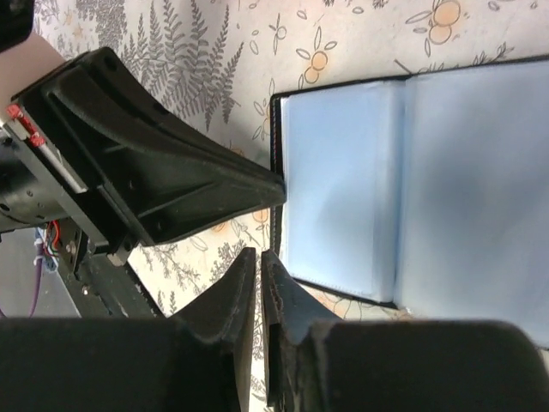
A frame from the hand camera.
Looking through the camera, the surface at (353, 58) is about 17.8 centimetres away.
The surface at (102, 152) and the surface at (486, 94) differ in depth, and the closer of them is the surface at (486, 94).
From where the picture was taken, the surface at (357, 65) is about 17.7 centimetres away.
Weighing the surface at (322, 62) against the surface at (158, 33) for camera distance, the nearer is the surface at (322, 62).
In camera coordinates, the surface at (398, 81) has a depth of 16.3 centimetres.
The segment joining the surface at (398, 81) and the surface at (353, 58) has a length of 2.7 centimetres.
